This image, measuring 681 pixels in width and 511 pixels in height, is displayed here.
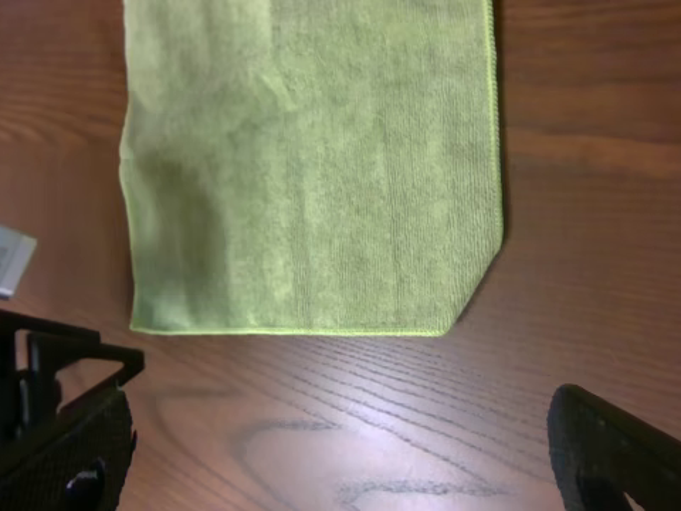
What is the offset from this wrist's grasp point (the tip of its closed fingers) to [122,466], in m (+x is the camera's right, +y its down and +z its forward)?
(-0.043, 0.009, -0.002)

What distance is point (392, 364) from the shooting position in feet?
0.964

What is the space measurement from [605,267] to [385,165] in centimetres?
13.5

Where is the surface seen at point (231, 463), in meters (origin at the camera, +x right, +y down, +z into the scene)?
(-0.085, 0.162, 0.357)

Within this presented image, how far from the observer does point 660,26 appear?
22.5 cm

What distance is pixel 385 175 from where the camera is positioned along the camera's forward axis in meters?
0.290

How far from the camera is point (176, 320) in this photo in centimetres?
37.9

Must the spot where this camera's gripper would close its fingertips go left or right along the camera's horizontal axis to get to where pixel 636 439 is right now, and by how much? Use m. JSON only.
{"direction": "right", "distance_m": 0.046}

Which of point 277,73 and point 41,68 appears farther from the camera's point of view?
point 41,68

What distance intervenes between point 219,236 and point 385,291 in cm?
14.4

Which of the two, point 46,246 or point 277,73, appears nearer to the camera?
point 277,73

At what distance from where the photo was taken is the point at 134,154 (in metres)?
0.401

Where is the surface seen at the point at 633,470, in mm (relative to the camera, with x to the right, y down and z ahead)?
(43, 32, 68)

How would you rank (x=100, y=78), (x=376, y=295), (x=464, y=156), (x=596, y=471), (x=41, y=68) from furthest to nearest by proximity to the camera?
1. (x=41, y=68)
2. (x=100, y=78)
3. (x=376, y=295)
4. (x=464, y=156)
5. (x=596, y=471)

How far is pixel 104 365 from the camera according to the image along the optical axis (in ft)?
1.397

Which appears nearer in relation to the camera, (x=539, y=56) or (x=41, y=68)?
(x=539, y=56)

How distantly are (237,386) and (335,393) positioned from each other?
0.086 meters

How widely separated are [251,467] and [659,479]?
33.2cm

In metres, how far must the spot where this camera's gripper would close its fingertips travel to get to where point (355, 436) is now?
0.229

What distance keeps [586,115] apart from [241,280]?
24.7cm

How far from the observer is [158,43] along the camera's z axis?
384 millimetres

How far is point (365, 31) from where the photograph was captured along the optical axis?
0.296 metres

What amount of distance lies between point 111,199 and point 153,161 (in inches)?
2.52

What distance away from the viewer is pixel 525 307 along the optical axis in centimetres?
25.6

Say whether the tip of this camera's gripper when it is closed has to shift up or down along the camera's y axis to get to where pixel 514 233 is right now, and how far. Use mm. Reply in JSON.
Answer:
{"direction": "up", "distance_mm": 47}

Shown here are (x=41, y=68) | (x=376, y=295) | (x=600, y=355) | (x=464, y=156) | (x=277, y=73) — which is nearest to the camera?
(x=600, y=355)

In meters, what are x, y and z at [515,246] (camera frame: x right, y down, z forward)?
(0.098, -0.005, 0.258)
